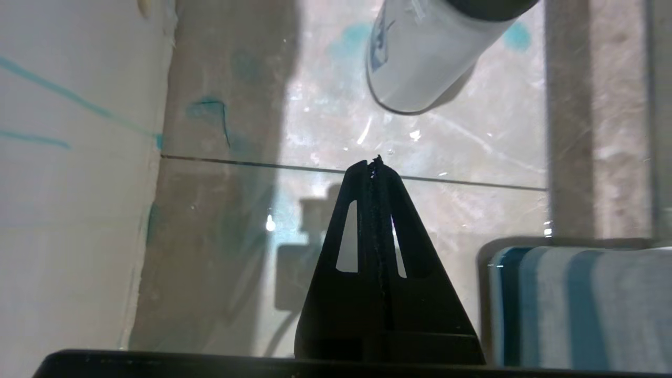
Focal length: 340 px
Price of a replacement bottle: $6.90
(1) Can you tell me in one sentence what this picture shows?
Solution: A black gripper points over a glossy, pale tiled floor with teal stains, with a white cylindrical container ahead and a blue-and-white striped item at the lower right.
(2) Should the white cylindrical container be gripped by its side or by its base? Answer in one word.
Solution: Side
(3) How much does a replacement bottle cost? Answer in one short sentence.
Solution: A replacement bottle costs $6.90.
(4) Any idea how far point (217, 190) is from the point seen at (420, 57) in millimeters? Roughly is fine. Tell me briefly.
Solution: roughly 165 millimeters
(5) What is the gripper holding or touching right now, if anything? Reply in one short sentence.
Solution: The gripper doesn't appear to be holding or touching anything.
